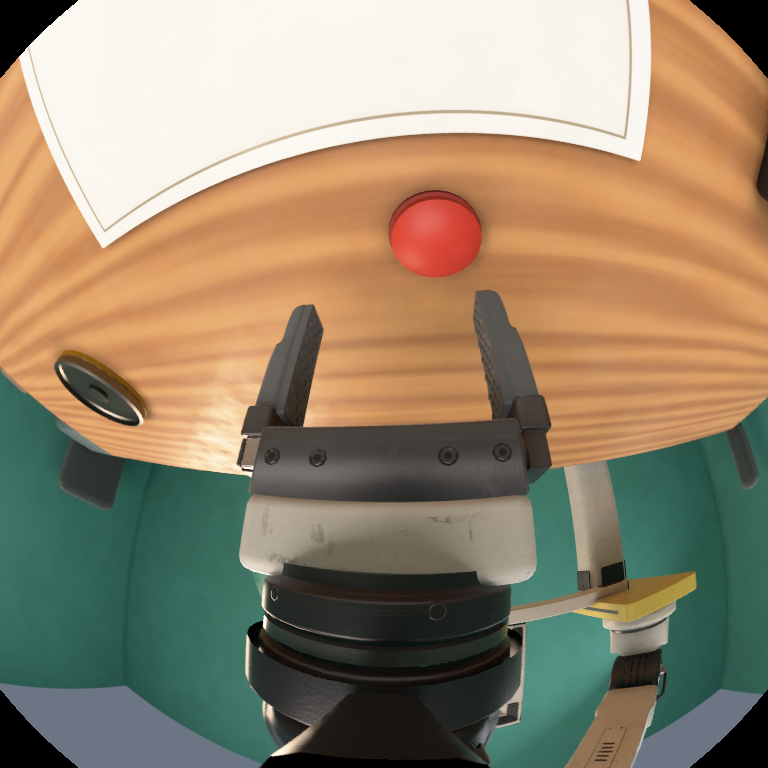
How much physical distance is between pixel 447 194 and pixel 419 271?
0.04 metres

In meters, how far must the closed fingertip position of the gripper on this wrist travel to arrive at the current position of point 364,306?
0.06

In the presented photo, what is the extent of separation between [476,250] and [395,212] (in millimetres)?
43

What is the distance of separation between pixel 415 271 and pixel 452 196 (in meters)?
0.04

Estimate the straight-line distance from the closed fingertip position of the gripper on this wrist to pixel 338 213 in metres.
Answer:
0.06

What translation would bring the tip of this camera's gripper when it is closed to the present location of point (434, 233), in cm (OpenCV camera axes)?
(1.8, -3.4, -0.8)

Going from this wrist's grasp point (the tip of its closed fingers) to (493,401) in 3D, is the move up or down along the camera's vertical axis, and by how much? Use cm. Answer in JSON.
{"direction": "down", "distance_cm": 3.9}

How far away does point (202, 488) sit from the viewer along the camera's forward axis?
2213 millimetres

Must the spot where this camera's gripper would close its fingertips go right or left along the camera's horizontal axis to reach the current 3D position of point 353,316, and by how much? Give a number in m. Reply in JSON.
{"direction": "left", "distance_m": 0.024}

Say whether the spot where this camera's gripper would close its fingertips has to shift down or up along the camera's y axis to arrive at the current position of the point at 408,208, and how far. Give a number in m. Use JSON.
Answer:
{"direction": "up", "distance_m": 0.046}

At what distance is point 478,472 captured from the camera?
62 mm

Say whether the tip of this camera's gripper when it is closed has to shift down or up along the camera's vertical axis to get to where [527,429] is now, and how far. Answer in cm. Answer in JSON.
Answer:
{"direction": "down", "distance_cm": 4.5}

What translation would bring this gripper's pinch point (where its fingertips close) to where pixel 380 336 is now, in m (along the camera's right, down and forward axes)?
(-0.007, 0.000, 0.073)

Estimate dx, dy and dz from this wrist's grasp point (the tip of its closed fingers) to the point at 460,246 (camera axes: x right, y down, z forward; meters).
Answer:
(0.031, -0.031, -0.003)

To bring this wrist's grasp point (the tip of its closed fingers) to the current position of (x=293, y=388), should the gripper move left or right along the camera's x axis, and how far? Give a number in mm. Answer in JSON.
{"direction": "left", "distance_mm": 36}

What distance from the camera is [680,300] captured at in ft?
0.46

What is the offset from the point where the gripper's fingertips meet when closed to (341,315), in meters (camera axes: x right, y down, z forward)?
(-0.032, -0.011, 0.058)

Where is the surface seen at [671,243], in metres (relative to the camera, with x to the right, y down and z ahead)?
(0.182, -0.089, 0.108)

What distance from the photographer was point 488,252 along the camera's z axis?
14.1 cm

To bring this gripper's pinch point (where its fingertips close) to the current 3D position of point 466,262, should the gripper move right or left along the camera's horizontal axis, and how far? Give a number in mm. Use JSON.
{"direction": "right", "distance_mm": 36}
